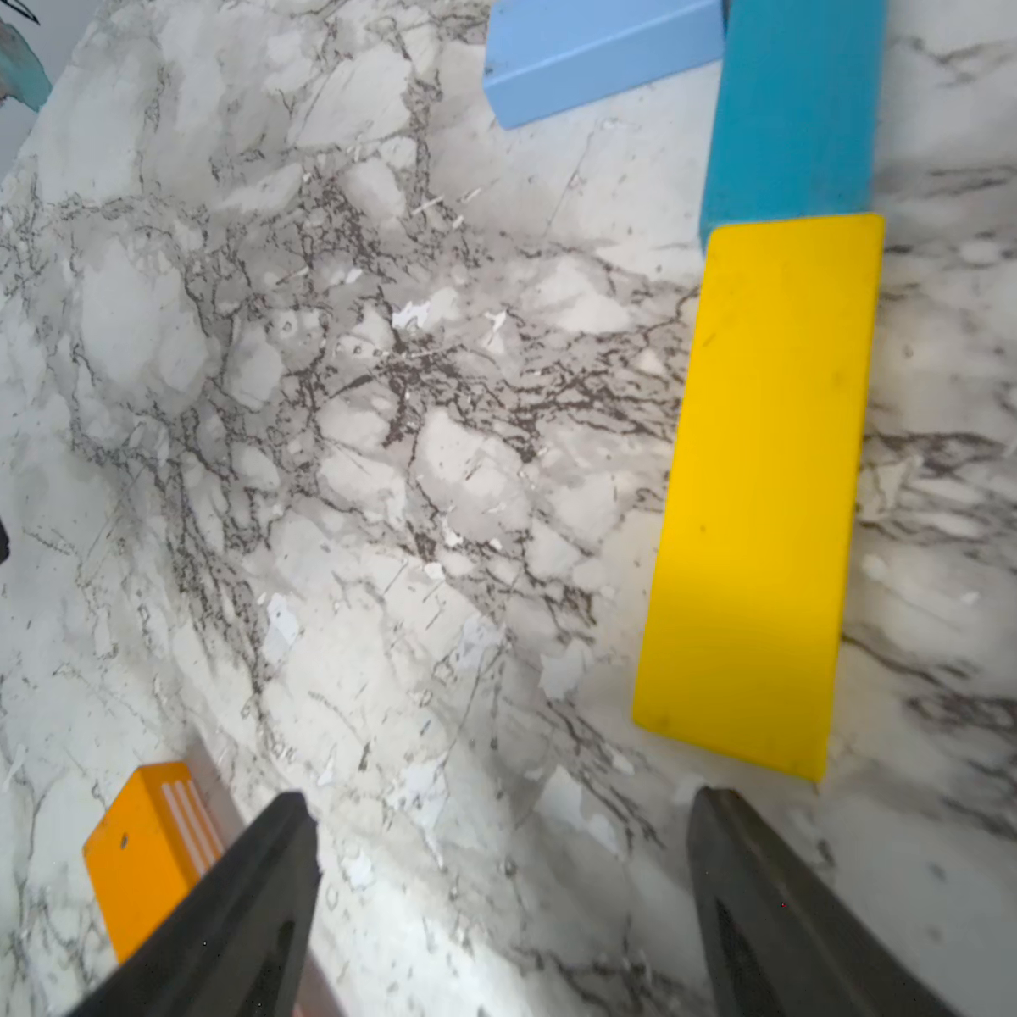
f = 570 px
What's the biggest dimension of the yellow block at (x=742, y=630)? Reply in plain English.
Along its longest axis, the yellow block at (x=742, y=630) measures 8.8 centimetres.

